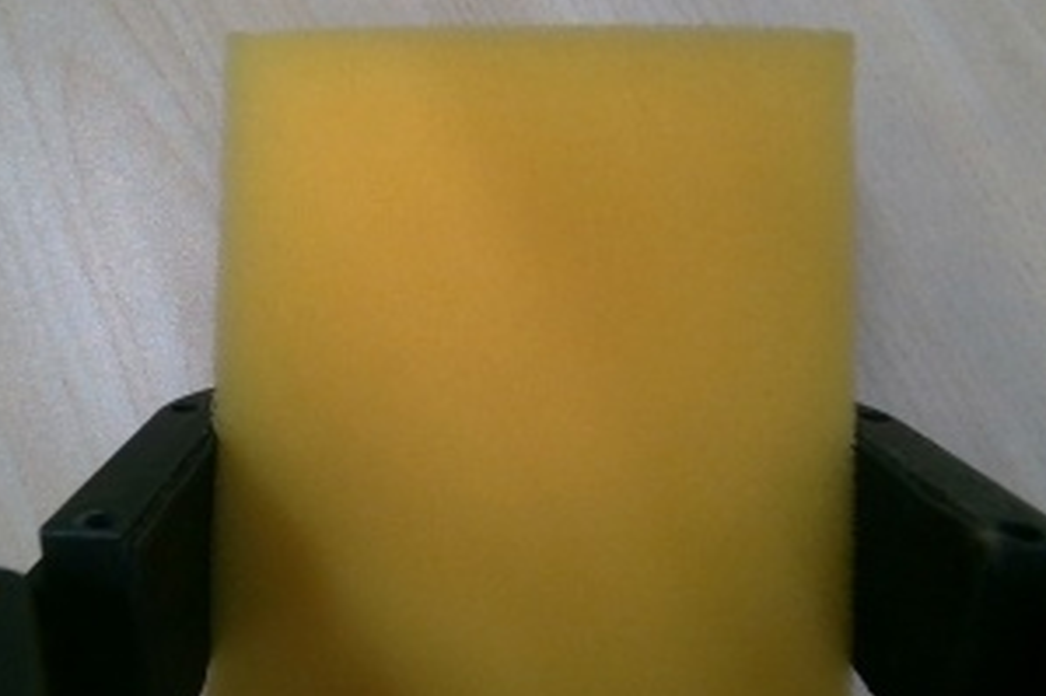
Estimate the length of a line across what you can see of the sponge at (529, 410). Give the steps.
True size ~ 6.6 cm
Opposite edges: (218, 410), (848, 410)
Size in pixels = 848 - 218 = 630 px
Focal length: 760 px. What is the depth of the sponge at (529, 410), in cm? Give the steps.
Distance from the camera = focal length * true size / size in pixels = 760 * 6.6 / 630 = 8.0 cm
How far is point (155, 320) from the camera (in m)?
0.118
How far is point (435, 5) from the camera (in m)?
0.118
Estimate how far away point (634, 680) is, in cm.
7.6
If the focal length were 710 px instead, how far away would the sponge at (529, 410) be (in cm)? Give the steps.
Distance from the camera = focal length * true size / size in pixels = 710 * 6.6 / 630 = 7.4 cm
